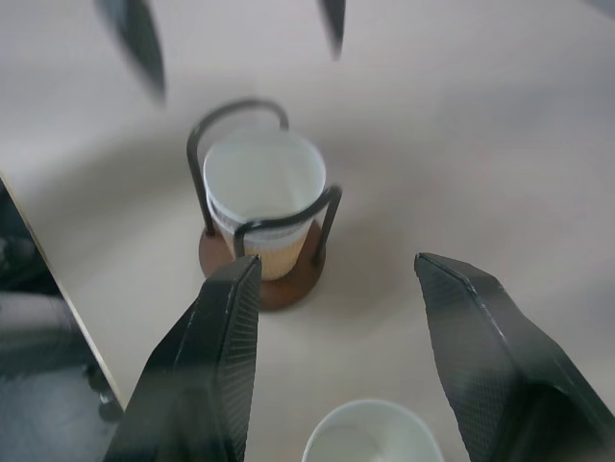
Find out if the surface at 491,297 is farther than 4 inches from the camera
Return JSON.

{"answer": false}

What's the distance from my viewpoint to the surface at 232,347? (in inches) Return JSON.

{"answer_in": 2.7}

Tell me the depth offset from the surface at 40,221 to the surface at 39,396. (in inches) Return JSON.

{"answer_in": 22.5}

